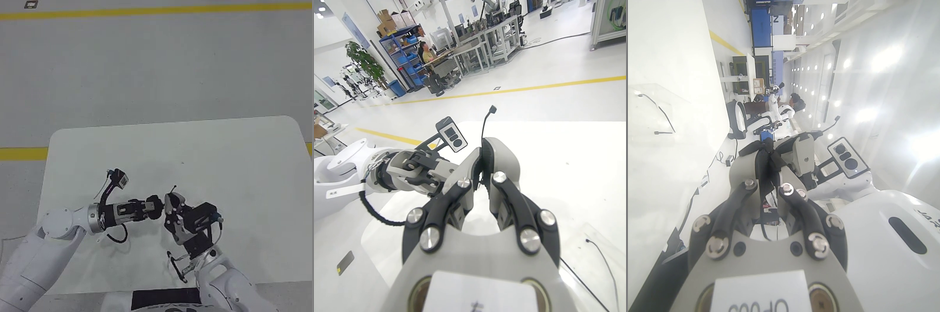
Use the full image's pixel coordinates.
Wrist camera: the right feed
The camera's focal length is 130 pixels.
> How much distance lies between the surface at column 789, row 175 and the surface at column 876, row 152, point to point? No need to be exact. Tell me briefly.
Straight line: 16ft.
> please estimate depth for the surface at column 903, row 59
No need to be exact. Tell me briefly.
That's 12ft.
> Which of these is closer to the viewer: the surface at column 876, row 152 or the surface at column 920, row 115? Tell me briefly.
The surface at column 920, row 115 is closer.
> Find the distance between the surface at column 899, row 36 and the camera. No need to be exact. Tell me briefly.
It's about 12ft away.
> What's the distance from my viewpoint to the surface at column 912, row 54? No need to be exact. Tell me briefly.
Approximately 11ft.
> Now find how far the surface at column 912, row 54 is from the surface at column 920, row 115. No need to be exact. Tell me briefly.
I get 5ft.
